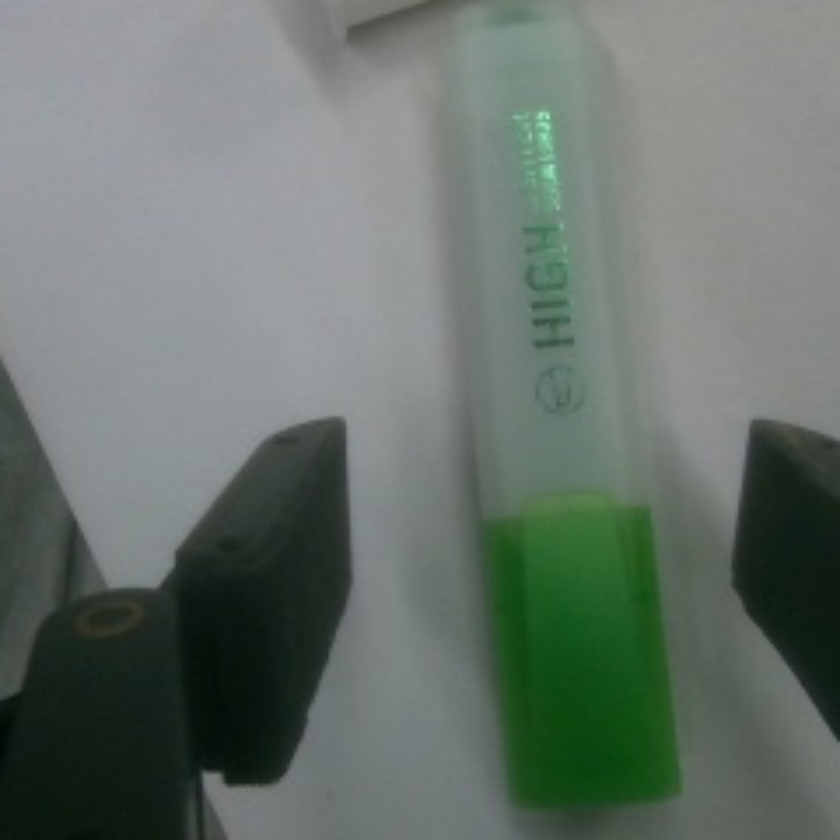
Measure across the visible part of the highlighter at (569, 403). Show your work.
Real size ~ 2.3 cm
Opposite edges: (474, 414), (631, 397)
Size in the image = sqrt((631 - 474)**2 + (414 - 397)**2) = 158 px
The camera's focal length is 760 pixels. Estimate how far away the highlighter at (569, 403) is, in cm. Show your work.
Distance from the camera = focal length * real size / size in the image = 760 * 2.3 / 158 = 11.1 cm
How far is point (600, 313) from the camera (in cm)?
11.1
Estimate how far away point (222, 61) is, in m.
0.136
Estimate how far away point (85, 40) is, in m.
0.139
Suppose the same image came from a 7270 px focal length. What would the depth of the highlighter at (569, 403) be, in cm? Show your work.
Distance from the camera = focal length * real size / size in the image = 7270 * 2.3 / 158 = 105.8 cm
